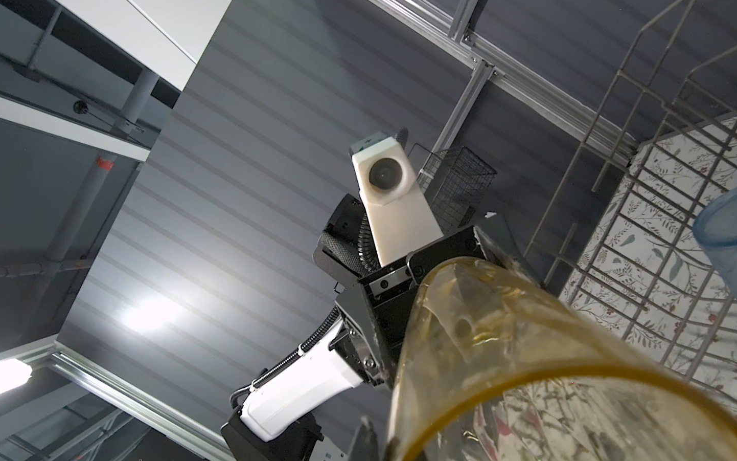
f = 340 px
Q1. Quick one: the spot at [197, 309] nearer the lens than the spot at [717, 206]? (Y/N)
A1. N

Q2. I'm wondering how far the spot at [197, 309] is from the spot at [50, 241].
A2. 235.4 cm

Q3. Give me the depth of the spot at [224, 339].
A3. 79.8 cm

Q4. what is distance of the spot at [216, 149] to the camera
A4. 80.0 cm

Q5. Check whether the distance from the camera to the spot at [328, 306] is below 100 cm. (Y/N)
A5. Y

